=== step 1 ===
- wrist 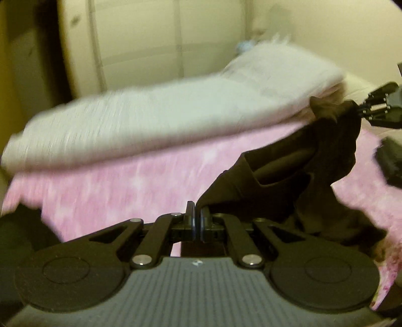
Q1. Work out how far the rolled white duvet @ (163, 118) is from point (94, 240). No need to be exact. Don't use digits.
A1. Sixty-one centimetres

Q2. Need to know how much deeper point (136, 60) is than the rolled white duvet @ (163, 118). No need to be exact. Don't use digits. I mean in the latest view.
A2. Sixty centimetres

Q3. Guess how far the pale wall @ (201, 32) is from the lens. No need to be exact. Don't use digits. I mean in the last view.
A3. One hundred twenty-seven centimetres

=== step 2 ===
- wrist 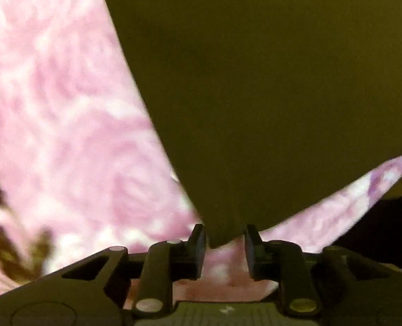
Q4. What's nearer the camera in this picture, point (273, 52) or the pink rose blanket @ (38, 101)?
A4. The pink rose blanket @ (38, 101)

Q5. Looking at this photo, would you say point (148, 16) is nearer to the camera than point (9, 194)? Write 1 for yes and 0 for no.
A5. 0

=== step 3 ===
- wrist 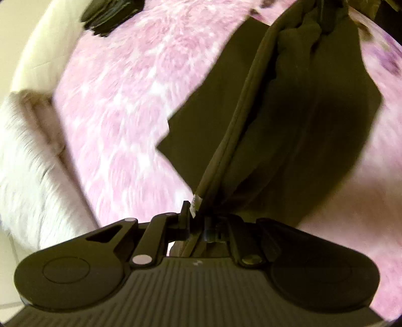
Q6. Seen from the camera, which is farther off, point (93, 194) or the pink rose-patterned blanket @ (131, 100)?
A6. Point (93, 194)

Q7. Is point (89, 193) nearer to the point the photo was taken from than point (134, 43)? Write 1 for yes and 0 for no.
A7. 0

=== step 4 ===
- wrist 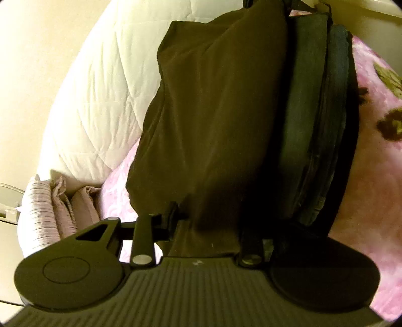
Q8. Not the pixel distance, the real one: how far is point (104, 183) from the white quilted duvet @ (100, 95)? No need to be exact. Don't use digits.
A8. Thirty centimetres

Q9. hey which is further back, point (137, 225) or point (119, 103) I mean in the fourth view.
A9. Point (119, 103)

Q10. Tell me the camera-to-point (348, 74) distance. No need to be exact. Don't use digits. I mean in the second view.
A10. Twenty-two centimetres

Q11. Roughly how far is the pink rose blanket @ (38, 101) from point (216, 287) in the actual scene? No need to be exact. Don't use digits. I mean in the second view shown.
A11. Twenty centimetres

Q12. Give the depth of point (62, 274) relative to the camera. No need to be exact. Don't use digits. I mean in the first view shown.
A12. Four centimetres

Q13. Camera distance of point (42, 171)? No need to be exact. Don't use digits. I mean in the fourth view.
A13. Forty-seven centimetres

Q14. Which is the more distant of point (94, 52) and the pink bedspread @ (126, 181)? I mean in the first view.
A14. Point (94, 52)

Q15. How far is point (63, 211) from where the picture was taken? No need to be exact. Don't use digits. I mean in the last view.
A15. Fifty-one centimetres

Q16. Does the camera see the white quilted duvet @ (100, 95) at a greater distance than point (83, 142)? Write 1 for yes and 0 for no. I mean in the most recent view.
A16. 0

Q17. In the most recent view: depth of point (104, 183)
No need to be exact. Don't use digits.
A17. Fifty-seven centimetres

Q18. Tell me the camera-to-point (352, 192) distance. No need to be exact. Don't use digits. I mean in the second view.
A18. Twenty-one centimetres

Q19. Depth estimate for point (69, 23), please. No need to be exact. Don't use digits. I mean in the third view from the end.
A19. Eighteen centimetres

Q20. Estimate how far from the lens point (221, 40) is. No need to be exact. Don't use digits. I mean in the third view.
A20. Twenty-eight centimetres

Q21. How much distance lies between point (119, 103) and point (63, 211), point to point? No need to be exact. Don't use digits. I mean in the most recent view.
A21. Forty-two centimetres

